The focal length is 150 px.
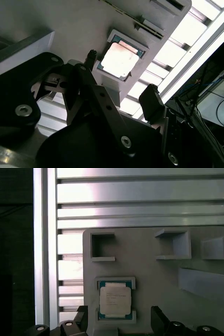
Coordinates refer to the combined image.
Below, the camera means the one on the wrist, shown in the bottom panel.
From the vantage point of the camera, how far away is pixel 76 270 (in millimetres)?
225

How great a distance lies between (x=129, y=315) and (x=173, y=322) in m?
0.100

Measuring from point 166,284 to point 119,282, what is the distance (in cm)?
7.2

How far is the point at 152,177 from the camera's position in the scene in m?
0.229

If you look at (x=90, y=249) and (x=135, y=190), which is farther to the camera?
(x=135, y=190)

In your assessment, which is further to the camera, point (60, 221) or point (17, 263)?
point (17, 263)

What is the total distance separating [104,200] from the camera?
227 mm

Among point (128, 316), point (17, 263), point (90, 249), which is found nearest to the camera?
point (90, 249)

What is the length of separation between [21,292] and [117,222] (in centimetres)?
111.5

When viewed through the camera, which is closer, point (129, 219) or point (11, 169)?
point (129, 219)

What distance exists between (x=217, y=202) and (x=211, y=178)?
0.127ft

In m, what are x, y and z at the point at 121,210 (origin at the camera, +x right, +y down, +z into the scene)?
(0.015, -0.064, 0.227)

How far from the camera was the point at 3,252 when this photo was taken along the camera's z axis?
1.062m

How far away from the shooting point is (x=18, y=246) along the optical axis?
3.491 feet

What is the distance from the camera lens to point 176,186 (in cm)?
22.7

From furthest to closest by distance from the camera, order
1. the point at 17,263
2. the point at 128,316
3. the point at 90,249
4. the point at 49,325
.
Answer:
the point at 17,263 > the point at 49,325 > the point at 128,316 > the point at 90,249

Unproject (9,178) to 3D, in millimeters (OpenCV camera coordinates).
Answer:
(-772, -558, 1083)

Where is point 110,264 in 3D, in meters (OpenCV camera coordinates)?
(-0.002, 0.018, 0.218)

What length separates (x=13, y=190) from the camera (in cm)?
107.7

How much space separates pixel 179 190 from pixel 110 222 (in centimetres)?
11.8

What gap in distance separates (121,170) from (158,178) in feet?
0.193

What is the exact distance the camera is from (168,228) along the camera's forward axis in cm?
18.1

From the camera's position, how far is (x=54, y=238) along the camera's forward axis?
226mm
